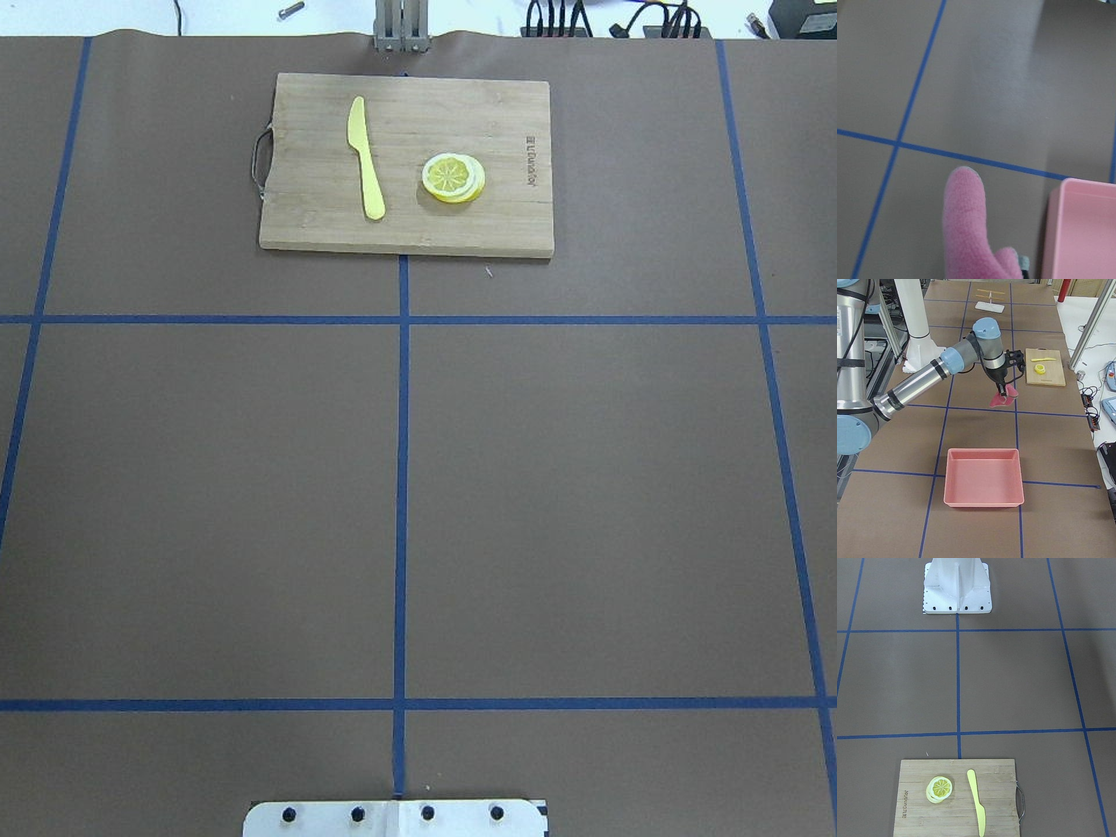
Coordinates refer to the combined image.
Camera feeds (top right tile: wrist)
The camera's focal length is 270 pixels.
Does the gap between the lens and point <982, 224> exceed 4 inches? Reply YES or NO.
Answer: YES
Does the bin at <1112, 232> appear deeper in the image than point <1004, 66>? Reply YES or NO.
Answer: NO
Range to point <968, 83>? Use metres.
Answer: 0.533 metres
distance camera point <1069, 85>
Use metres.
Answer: 0.529 metres
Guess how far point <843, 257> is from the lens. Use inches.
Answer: 18.2 inches
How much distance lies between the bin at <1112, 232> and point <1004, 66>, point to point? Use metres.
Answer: 0.368 metres
